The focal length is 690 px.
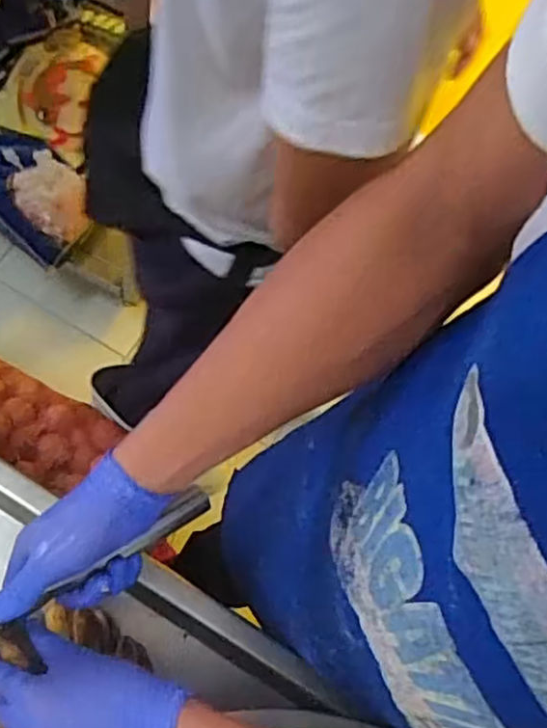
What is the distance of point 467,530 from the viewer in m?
0.313

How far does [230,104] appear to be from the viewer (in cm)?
53.5

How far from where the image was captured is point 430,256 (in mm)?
407

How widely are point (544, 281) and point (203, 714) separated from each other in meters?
0.308

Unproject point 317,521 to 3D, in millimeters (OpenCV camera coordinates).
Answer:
(32, 122, 525)

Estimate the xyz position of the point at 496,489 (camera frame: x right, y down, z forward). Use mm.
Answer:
(88, 55, 298)

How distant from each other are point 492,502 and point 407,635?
12.0 cm

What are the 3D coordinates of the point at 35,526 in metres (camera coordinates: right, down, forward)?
(-0.169, 0.115, 0.455)

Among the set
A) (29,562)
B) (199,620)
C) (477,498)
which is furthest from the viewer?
(199,620)

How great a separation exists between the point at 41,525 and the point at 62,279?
1144 millimetres

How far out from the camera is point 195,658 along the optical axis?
65.7cm

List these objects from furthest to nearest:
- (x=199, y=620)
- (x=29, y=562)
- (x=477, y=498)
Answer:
1. (x=199, y=620)
2. (x=29, y=562)
3. (x=477, y=498)

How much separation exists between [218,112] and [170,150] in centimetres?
5.5

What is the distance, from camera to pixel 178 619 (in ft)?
1.957

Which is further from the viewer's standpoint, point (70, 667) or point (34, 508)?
point (34, 508)

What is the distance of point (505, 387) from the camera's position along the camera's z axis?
289 mm

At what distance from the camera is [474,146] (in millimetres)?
389

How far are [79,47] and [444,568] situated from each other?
54.64 inches

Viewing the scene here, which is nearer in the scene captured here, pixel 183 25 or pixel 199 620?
pixel 183 25

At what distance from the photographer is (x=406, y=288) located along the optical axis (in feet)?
1.370

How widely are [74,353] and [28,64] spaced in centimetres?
54.5

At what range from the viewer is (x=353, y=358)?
43.4 cm

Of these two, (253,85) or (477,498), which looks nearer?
(477,498)
